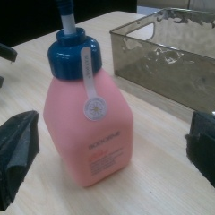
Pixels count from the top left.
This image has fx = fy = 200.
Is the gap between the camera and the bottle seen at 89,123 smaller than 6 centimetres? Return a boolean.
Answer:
False
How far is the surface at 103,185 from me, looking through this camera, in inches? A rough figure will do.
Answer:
The estimated depth of the surface at 103,185 from the camera is 8 inches.
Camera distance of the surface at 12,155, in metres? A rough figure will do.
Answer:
From the lens, the surface at 12,155 is about 0.07 metres away.
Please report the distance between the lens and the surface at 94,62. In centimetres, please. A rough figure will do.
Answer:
Along the camera's viewing axis, the surface at 94,62 is 13 centimetres out.
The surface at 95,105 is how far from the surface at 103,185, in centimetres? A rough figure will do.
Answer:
The surface at 103,185 and the surface at 95,105 are 9 centimetres apart.
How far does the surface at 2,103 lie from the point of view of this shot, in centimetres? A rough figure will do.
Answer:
The camera is separated from the surface at 2,103 by 32 centimetres.
